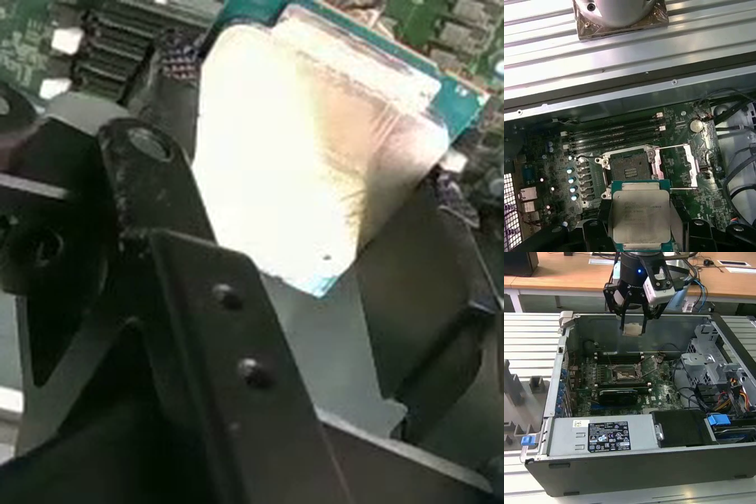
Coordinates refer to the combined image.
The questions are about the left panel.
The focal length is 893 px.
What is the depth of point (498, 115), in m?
0.336
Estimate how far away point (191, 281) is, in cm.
8.6
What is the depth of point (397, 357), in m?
0.135
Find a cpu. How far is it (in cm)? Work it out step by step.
Pixel: (312, 133)
Edge pixels: (201, 82), (402, 199)
Apparent size = √((402 - 201)² + (199 - 82)²) = 233 px
True size ≈ 4.0 cm
Depth = focal length × true size / apparent size = 893 × 4.0 / 233 = 15.3 cm
